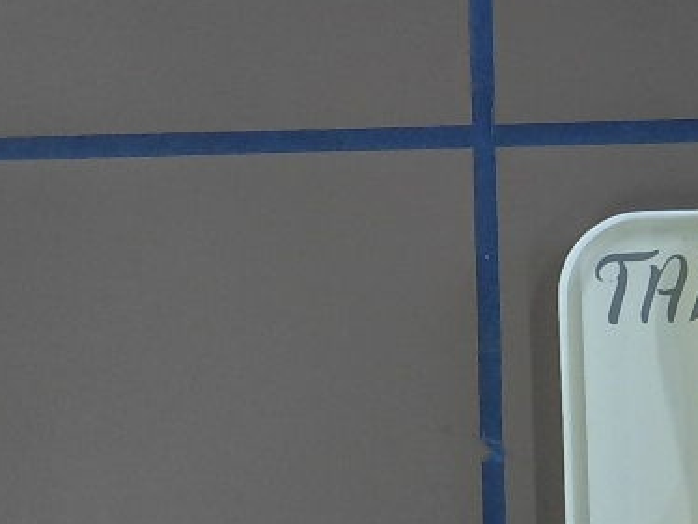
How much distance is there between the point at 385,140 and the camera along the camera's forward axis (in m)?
0.37

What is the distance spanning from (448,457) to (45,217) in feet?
0.67

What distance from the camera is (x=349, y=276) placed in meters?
0.38

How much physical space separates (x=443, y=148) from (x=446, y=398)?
0.11 meters

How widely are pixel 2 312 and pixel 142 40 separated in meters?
0.13

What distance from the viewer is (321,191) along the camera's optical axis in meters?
0.38

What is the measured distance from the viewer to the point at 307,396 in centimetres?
38.1

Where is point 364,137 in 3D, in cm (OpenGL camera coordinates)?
(0.7, 5.4, -37.3)

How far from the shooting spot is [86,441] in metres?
0.39

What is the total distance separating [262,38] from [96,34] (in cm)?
7.2

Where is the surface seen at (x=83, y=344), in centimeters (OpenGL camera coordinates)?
(-11.5, -3.6, -39.2)

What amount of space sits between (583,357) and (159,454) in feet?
0.62

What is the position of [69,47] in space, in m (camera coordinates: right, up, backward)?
(-0.120, 0.093, -0.386)

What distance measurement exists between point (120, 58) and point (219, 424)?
0.539ft

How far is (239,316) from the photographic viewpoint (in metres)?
0.38

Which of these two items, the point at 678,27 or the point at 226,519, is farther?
the point at 226,519

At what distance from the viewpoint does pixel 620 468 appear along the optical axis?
366 millimetres

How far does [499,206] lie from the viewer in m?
0.37

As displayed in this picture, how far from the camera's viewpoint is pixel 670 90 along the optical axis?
0.36m

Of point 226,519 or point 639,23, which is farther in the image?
point 226,519

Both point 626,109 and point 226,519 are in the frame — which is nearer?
point 626,109
